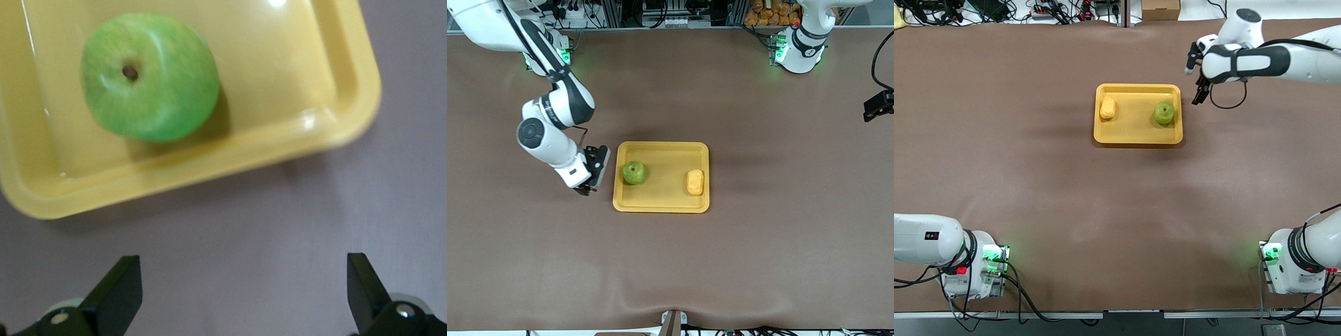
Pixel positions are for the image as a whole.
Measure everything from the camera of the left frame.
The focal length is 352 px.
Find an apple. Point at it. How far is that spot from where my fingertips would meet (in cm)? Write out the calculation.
Where the fingertips would meet: pixel (244, 260), depth ≈ 16.4 cm
Apple: pixel (149, 76), depth ≈ 18.6 cm
Ahead = object depth - fingertip depth = 18.6 - 16.4 = 2.2 cm
Right of the fingertips ≈ -5.2 cm
Down from the fingertips ≈ -9.0 cm
Total distance = √(ahead² + right² + down²) = √(2.2² + (-5.2)² + (-9.0)²) = 10.6 cm
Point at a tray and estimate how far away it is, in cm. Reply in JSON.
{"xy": [275, 22], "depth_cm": 25.4}
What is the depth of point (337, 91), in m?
0.243
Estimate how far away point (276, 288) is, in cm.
24.8
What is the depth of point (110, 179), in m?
0.234
